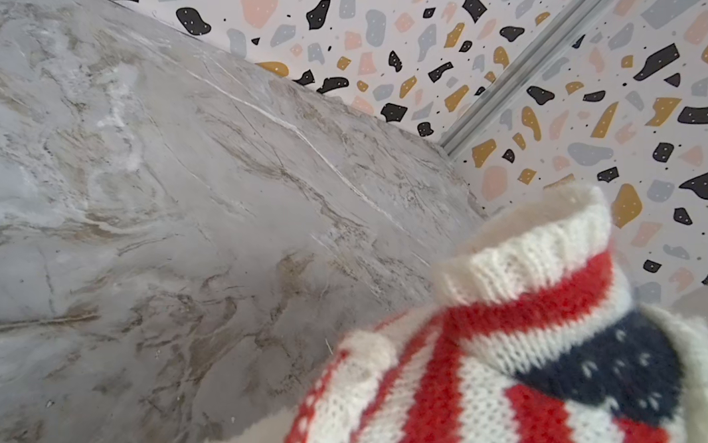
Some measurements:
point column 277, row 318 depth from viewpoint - 33.5 cm
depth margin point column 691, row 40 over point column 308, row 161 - 24.2 cm
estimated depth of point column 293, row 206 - 44.3 cm
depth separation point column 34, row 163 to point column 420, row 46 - 49.0 cm
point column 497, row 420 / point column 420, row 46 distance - 71.8 cm
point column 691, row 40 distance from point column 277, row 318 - 75.4 cm
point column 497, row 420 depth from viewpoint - 11.3 cm
